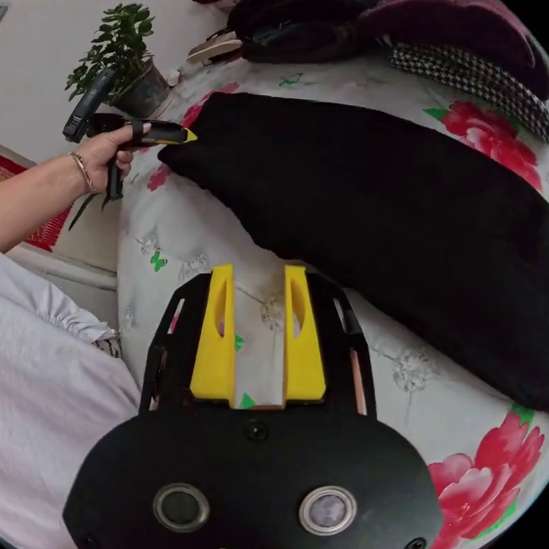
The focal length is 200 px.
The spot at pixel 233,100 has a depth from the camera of three hundred one millimetres.
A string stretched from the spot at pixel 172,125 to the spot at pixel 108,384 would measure four hundred eight millimetres.
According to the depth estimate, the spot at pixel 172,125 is two hundred sixty-two millimetres from the camera.
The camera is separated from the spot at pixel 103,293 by one thousand nine hundred millimetres.
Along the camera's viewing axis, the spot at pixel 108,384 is one hundred ninety-two millimetres out.
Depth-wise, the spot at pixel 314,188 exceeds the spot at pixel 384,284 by thirty-nine millimetres.
